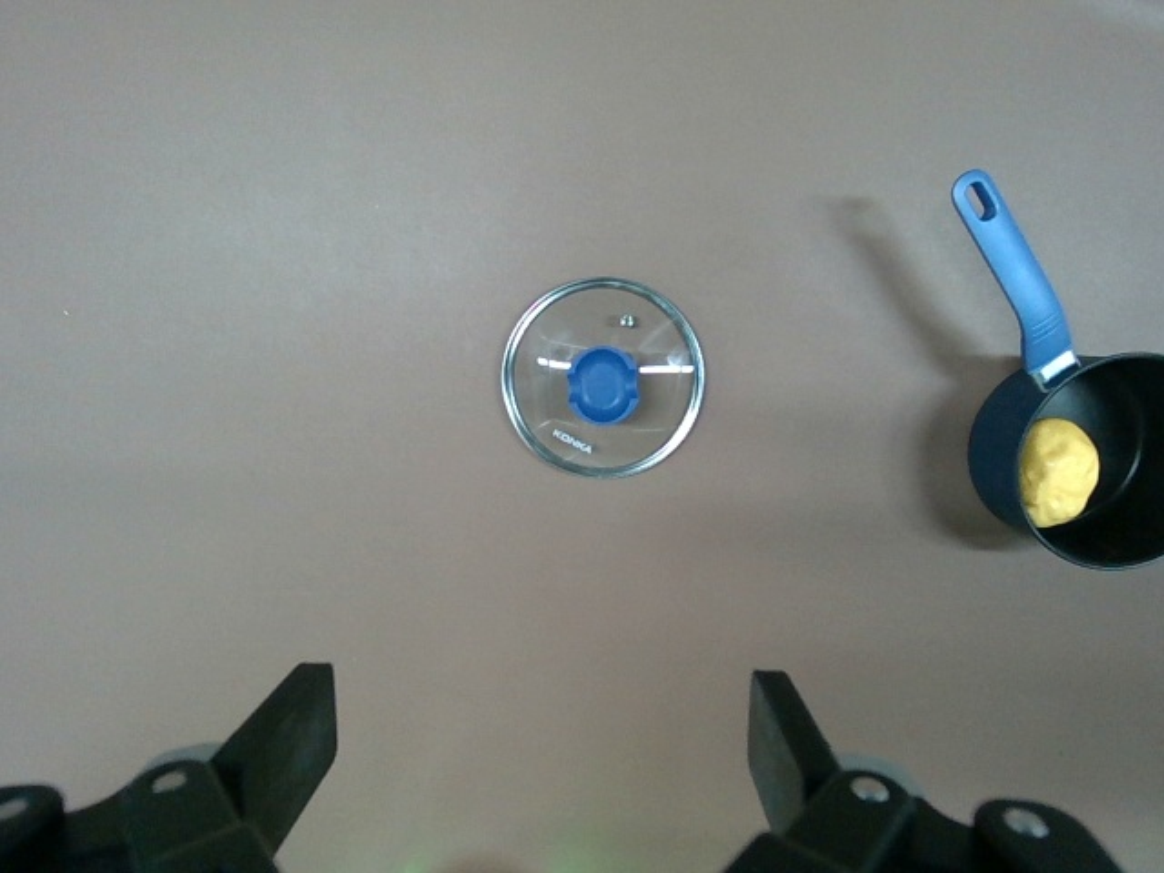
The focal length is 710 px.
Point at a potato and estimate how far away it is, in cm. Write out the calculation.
Pixel: (1055, 470)
Endpoints: (1059, 419), (1059, 524)
Span in the image = 524 - 419 = 105 px
Real span ≈ 8.7 cm
Depth = focal length × real span / span in the image = 710 × 8.7 / 105 = 58.8 cm
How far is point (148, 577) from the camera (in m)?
0.65
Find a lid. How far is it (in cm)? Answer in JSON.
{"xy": [602, 375], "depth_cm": 55.0}
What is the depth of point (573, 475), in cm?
62.8
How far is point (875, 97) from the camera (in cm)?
57.2
